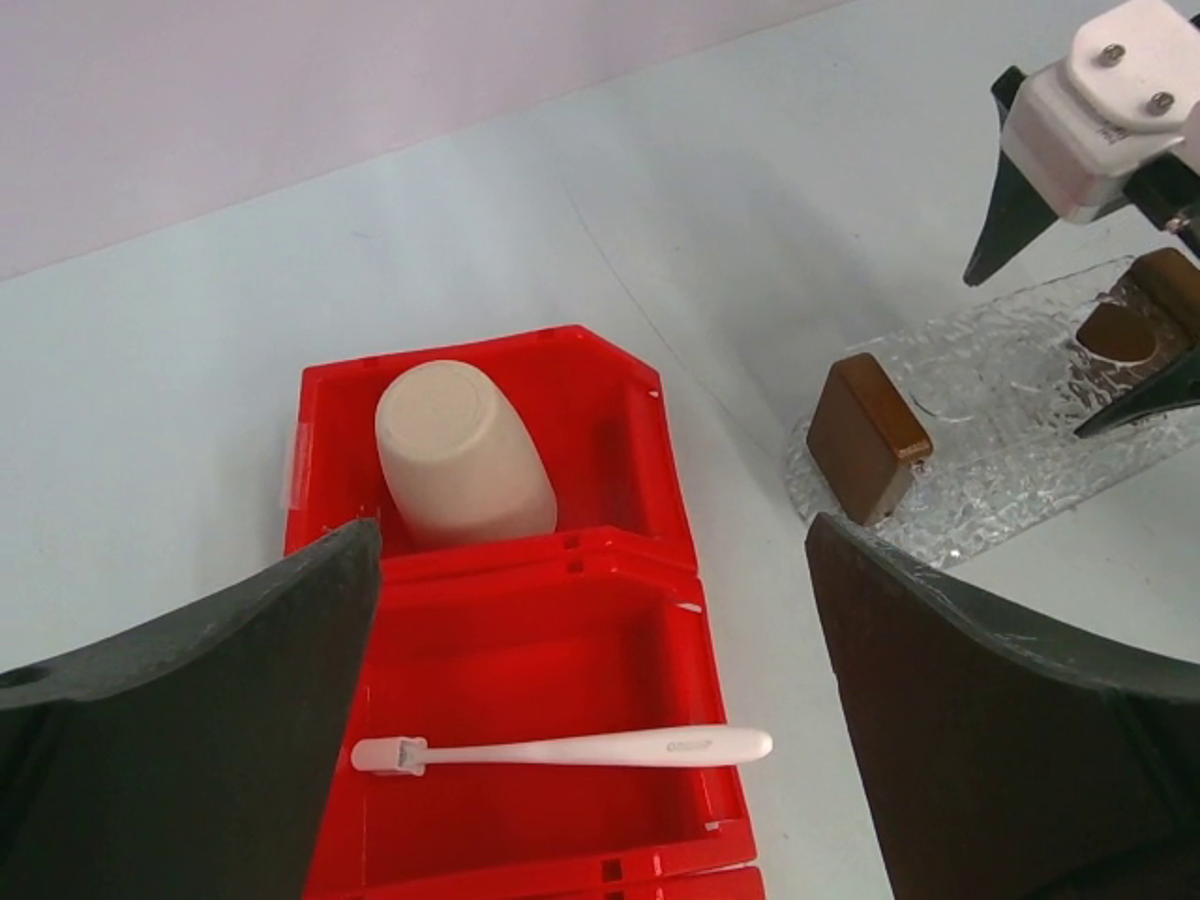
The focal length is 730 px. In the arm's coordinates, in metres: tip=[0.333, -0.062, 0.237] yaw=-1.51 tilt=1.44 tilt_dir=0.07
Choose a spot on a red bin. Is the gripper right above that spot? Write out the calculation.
Red bin: at (484, 368)
Spot straight below the gripper: (638, 723)
Gap right in the picture ~ -0.075 m
Gap up in the picture ~ 0.180 m
Picture right, in the arm's axes = (cos(yaw), sin(yaw)) = (cos(-1.51), sin(-1.51)) = (0.061, -0.998)
Picture up, in the arm's axes = (-sin(yaw), cos(yaw)) = (0.998, 0.061)
Move = gap right * picture right + gap up * picture up = -0.075 * (0.061, -0.998) + 0.180 * (0.998, 0.061) = (0.175, 0.086) m
New position = tip + move = (0.333, -0.062) + (0.175, 0.086) = (0.508, 0.024) m
Length of the move = sqrt(0.175**2 + 0.086**2) = 0.195 m
Lined up (within 0.02 m)? 0.195 >= 0.02, so no
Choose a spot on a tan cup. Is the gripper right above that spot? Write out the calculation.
Tan cup: at (462, 450)
Spot straight below the gripper: (638, 723)
Gap right in the picture ~ -0.073 m
Gap up in the picture ~ 0.112 m
Picture right, in the arm's axes = (cos(yaw), sin(yaw)) = (cos(-1.51), sin(-1.51)) = (0.061, -0.998)
Picture up, in the arm's axes = (-sin(yaw), cos(yaw)) = (0.998, 0.061)
Move = gap right * picture right + gap up * picture up = -0.073 * (0.061, -0.998) + 0.112 * (0.998, 0.061) = (0.107, 0.080) m
New position = tip + move = (0.333, -0.062) + (0.107, 0.080) = (0.440, 0.018) m
Length of the move = sqrt(0.107**2 + 0.080**2) = 0.134 m
Lined up (within 0.02 m)? 0.134 >= 0.02, so no
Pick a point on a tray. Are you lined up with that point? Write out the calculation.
Tray: at (1011, 432)
Spot straight below the gripper: (638, 723)
Gap right in the picture ~ 0.211 m
Gap up in the picture ~ 0.161 m
Picture right, in the arm's axes = (cos(yaw), sin(yaw)) = (cos(-1.51), sin(-1.51)) = (0.061, -0.998)
Picture up, in the arm's axes = (-sin(yaw), cos(yaw)) = (0.998, 0.061)
Move = gap right * picture right + gap up * picture up = 0.211 * (0.061, -0.998) + 0.161 * (0.998, 0.061) = (0.174, -0.201) m
New position = tip + move = (0.333, -0.062) + (0.174, -0.201) = (0.507, -0.263) m
Length of the move = sqrt(0.174**2 + (-0.201)**2) = 0.266 m
Lined up (within 0.02 m)? 0.266 >= 0.02, so no
